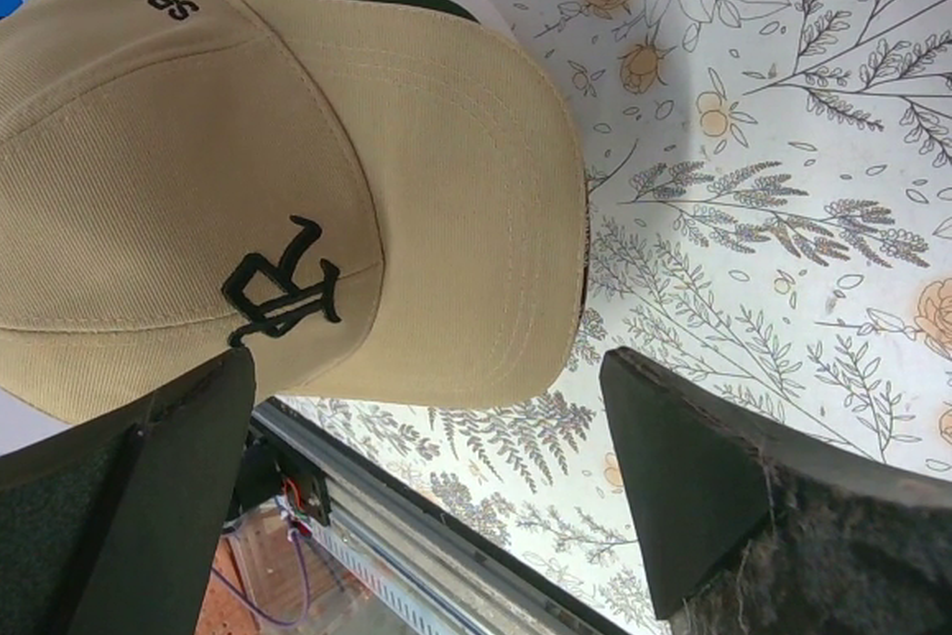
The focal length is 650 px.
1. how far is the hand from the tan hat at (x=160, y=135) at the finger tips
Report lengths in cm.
11.4
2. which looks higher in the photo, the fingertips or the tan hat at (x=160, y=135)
the tan hat at (x=160, y=135)
